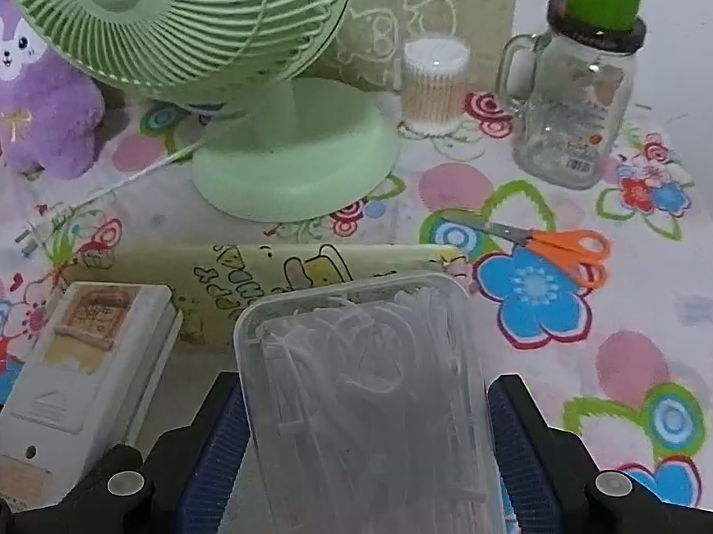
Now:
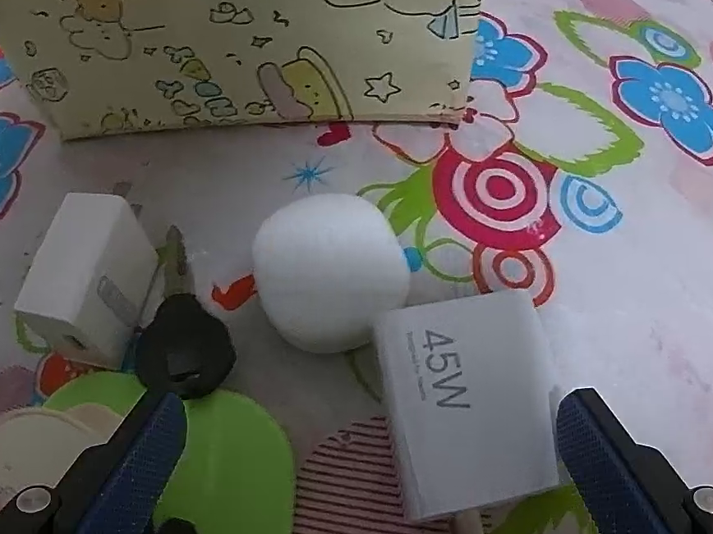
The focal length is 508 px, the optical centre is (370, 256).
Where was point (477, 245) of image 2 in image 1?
out of view
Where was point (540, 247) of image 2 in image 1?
out of view
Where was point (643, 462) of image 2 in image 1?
on the gripper
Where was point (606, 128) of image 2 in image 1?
out of view
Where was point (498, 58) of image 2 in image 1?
hidden
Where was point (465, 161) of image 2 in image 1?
out of view
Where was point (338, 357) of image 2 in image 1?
out of view
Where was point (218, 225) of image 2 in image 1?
out of view
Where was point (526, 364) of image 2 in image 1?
out of view
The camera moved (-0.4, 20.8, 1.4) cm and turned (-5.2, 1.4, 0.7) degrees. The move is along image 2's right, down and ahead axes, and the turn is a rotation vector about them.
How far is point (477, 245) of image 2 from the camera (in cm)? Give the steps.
Match in image 1: out of view, so can't triangulate
Depth ~ 17.5 cm
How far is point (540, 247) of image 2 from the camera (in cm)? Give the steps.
Match in image 1: out of view, so can't triangulate
Depth ~ 17.4 cm
